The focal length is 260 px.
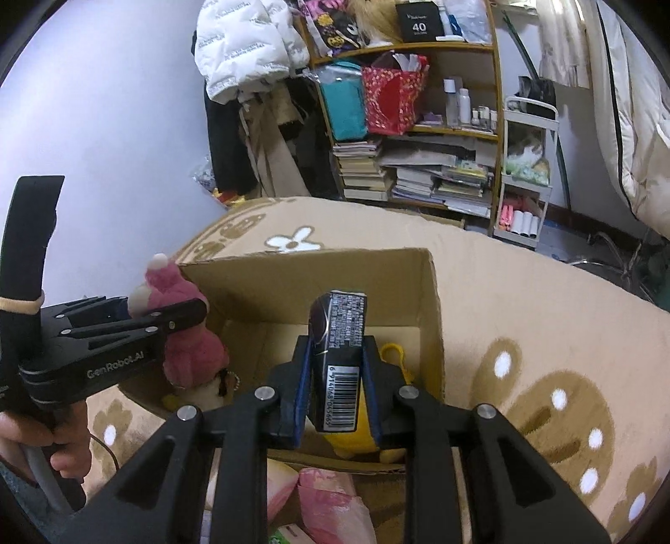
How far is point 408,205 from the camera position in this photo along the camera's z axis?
1.047m

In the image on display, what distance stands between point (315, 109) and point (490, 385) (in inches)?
48.59

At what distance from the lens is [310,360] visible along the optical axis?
106 millimetres

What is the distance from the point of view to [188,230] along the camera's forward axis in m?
1.170

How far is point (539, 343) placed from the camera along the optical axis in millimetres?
204

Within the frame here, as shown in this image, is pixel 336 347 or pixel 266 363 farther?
pixel 266 363

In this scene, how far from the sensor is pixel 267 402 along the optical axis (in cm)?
7.0

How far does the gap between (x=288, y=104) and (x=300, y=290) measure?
103.0 cm

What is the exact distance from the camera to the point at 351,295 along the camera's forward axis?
0.114m

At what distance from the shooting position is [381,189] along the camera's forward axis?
1038 millimetres

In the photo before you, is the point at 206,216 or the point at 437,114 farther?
the point at 206,216

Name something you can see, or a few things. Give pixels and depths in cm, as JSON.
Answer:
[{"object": "small dark packet", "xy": [339, 347], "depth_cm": 10.4}, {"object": "box", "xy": [436, 318], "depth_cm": 14.3}]

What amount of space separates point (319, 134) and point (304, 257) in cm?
108.5

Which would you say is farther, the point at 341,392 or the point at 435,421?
the point at 341,392

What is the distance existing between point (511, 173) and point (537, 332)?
28.24 inches

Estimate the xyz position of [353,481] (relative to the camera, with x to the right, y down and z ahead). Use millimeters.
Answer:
(17, 174, 169)

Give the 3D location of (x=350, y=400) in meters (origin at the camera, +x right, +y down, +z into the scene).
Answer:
(0.007, 0.052, 0.100)

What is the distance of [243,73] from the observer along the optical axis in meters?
0.574
